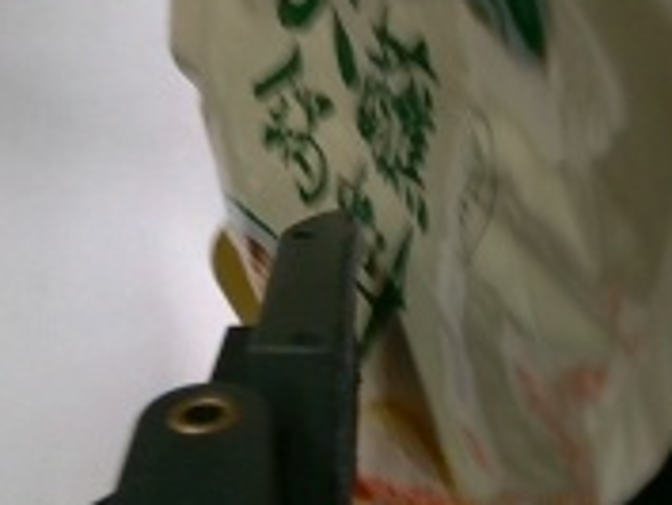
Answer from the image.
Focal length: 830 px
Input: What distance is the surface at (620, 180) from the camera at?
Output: about 0.065 metres
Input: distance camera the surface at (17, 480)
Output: about 0.224 metres
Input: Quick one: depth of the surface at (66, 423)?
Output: about 0.233 metres
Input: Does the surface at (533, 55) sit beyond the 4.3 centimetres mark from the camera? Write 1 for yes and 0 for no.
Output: 1
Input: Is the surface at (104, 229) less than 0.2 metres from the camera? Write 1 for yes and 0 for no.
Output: 0
